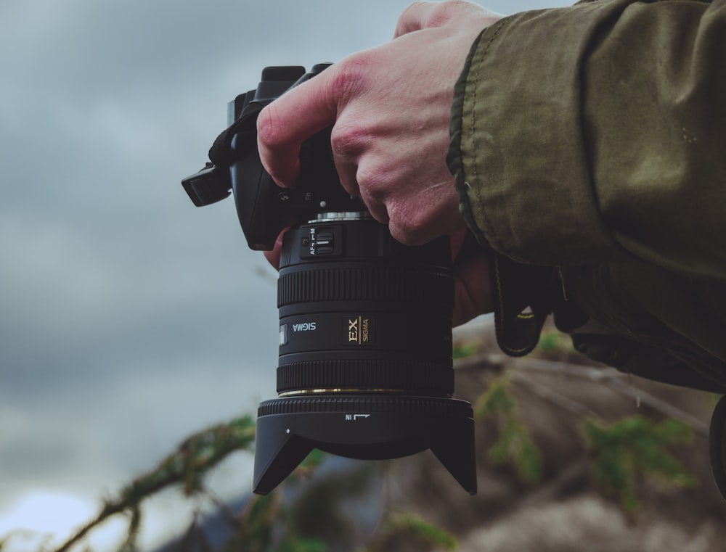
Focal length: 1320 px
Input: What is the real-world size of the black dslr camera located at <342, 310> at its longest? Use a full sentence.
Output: A ruler laid along the black dslr camera located at <342, 310> would read about 21.0 centimetres.
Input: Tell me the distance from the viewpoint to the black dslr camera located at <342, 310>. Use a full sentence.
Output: From the viewpoint of this photo, the black dslr camera located at <342, 310> is 60.0 centimetres away.
